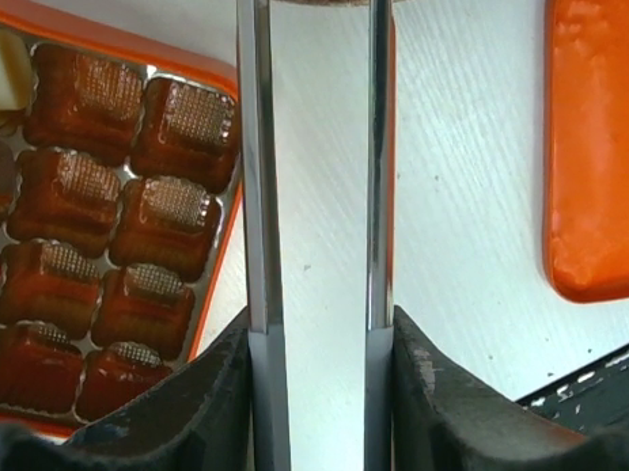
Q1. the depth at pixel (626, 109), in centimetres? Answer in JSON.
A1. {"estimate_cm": 30.2}

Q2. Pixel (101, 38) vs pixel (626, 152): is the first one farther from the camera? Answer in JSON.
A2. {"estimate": false}

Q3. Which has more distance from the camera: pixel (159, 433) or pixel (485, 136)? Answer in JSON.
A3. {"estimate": "pixel (485, 136)"}

